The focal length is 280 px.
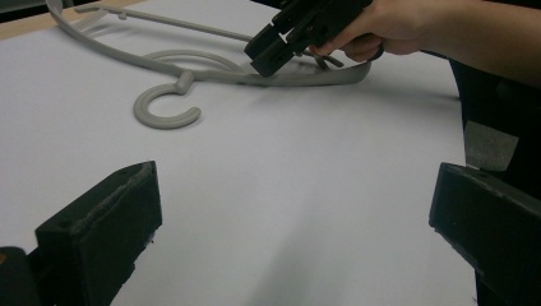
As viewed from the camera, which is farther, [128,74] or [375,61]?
[375,61]

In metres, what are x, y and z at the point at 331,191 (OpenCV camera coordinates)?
(0.049, 0.031, 0.226)

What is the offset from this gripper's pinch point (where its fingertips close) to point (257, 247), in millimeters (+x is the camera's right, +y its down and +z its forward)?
(-19, 55, 69)

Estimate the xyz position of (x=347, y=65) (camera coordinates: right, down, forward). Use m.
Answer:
(0.108, -0.123, 0.387)

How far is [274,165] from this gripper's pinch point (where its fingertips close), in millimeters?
123

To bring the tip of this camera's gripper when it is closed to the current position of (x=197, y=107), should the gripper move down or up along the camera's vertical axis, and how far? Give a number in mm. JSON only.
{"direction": "up", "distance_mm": 51}

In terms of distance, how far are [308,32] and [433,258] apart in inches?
8.30

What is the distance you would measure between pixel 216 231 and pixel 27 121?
18.9cm

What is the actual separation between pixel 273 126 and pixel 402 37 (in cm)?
17.2

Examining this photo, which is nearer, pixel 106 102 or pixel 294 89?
pixel 106 102

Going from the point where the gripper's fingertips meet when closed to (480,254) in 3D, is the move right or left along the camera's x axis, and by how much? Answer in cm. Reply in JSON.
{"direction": "right", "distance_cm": 4.7}

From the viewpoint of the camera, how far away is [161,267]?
0.538 feet

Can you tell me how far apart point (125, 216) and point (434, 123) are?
345mm

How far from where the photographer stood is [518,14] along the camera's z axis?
0.29 m

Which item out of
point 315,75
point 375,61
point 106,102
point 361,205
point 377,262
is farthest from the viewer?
point 375,61

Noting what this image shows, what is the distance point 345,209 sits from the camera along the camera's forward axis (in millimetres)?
215

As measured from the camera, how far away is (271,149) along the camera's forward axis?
0.25 m

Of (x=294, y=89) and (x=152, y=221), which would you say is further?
(x=294, y=89)

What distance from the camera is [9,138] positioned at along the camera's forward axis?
0.704 ft

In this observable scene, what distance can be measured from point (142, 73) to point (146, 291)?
23.5cm

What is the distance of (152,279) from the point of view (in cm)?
15.8

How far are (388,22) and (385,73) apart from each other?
12.3 centimetres

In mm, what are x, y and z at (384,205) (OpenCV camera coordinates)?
(92, 43, 223)

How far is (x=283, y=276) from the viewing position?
172 millimetres

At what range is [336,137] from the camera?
276mm

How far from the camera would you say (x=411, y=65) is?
1.390 ft

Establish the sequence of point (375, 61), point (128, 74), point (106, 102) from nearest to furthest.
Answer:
point (106, 102)
point (128, 74)
point (375, 61)
